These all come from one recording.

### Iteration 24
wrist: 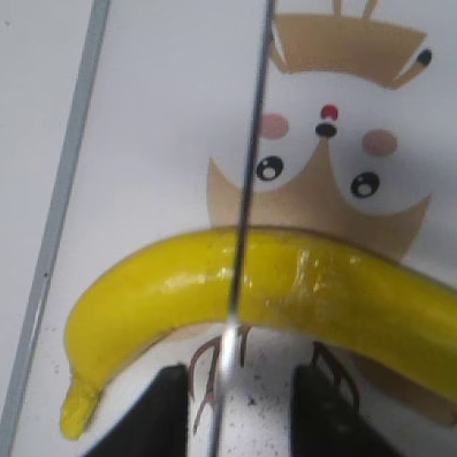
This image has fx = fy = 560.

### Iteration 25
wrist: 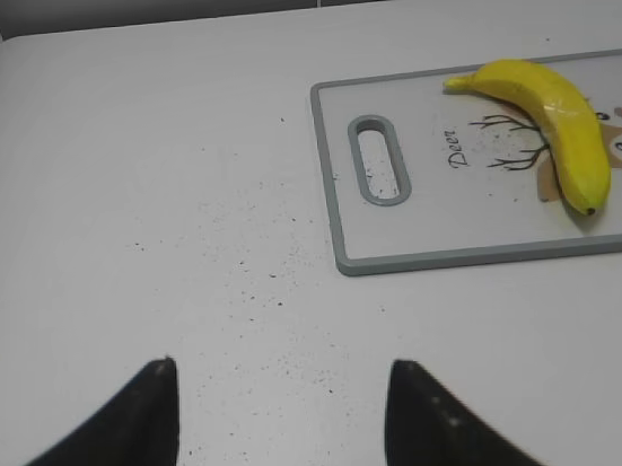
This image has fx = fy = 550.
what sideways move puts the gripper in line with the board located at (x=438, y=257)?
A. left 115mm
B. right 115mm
B.
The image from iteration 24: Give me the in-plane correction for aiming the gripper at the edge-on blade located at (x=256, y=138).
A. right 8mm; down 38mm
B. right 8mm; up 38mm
B.
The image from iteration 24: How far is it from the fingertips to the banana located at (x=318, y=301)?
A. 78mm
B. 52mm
A.
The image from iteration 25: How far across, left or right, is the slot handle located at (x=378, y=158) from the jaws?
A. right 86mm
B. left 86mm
A.
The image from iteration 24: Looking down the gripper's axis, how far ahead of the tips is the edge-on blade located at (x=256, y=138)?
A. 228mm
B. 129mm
B.
